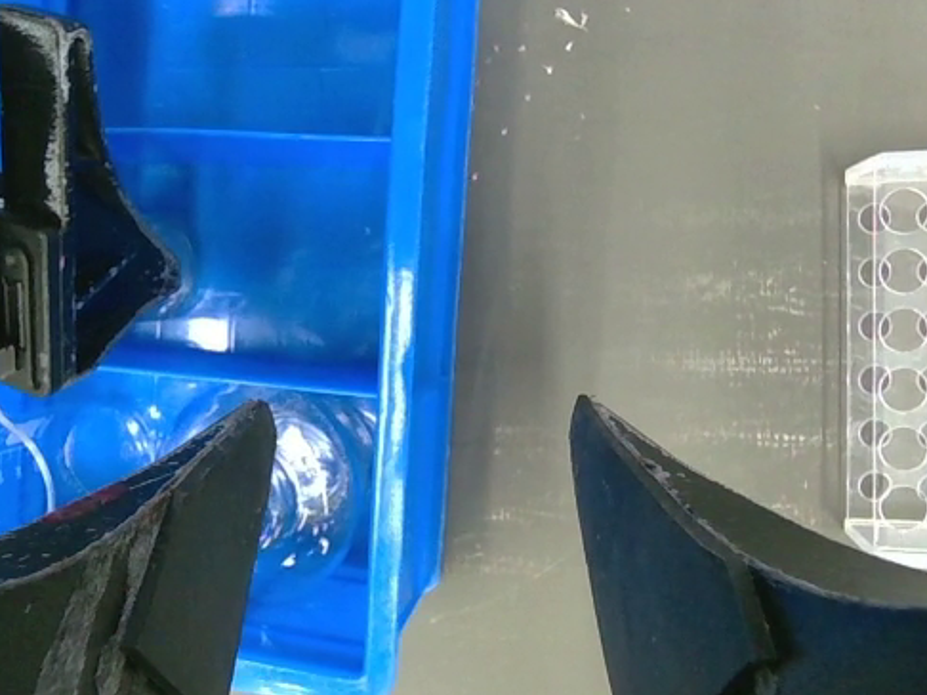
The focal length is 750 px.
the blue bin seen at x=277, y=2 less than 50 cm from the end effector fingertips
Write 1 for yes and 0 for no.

1

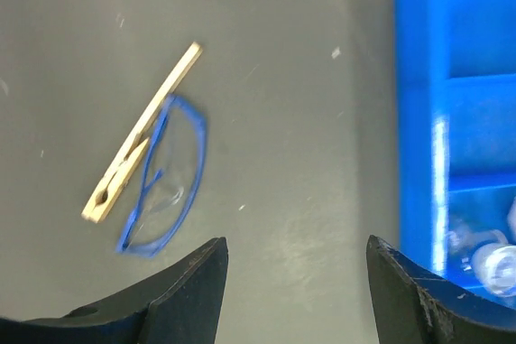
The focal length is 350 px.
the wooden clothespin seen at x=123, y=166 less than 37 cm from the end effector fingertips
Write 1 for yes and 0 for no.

1

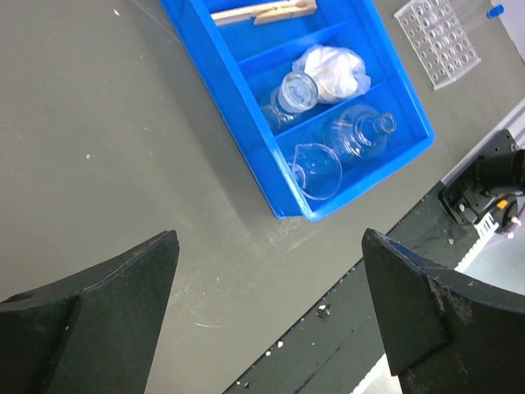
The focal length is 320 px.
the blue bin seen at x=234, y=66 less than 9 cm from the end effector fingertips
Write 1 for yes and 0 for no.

0

